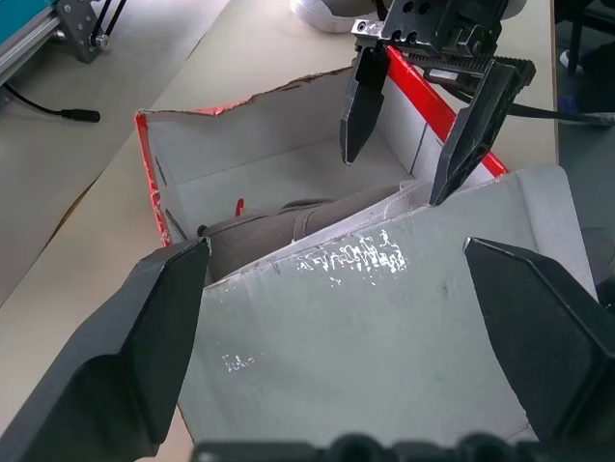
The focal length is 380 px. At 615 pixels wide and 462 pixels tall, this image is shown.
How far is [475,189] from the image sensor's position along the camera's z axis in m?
0.200

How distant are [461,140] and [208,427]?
18.3 centimetres

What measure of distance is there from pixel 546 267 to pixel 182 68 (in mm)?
410

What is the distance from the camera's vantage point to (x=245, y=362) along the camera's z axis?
18.2 centimetres

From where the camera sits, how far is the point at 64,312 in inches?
10.28

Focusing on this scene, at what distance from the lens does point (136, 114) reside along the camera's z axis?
0.794ft

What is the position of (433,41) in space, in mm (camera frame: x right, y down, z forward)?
(64, -96, 190)

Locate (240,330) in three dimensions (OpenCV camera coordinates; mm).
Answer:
(-32, 48, 182)

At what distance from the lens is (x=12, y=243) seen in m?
0.289

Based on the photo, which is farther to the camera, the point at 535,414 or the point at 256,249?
the point at 256,249

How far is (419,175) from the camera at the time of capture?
11.95 inches

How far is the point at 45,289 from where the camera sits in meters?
0.270

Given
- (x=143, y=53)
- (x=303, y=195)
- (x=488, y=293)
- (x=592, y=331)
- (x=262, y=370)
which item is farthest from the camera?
(x=143, y=53)

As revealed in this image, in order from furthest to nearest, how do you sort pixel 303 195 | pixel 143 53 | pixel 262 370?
1. pixel 143 53
2. pixel 303 195
3. pixel 262 370

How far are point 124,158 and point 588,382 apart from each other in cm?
35.5

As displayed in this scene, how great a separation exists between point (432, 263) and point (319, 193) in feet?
0.446

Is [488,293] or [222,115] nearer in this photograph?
[488,293]

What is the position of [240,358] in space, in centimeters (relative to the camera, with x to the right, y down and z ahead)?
(-3.2, 6.1, 18.2)

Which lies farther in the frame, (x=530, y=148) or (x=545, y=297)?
(x=530, y=148)

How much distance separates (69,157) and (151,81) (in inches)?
4.49

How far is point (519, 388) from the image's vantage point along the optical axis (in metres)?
0.078

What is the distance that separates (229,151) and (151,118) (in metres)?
0.068

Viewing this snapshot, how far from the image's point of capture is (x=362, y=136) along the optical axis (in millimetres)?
250
